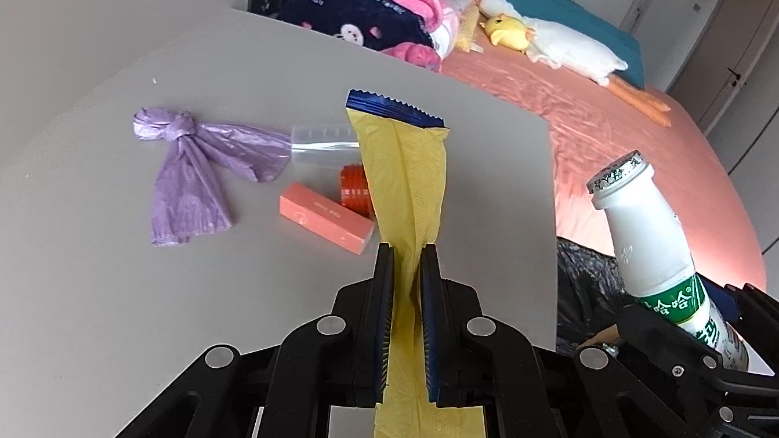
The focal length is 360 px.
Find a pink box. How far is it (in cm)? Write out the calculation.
Position in the image: (306, 207)
Opposite edges: (316, 233), (333, 201)
Span in pixels = √((333 - 316)² + (233 - 201)²) = 36 px
True span ≈ 2.5 cm
Depth = focal length · true span / span in pixels = 360 · 2.5 / 36 = 25.0 cm
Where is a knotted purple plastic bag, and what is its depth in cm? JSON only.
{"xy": [190, 207], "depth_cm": 21.3}
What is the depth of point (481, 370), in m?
0.07
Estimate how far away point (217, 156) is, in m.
0.25
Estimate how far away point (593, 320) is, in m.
0.49
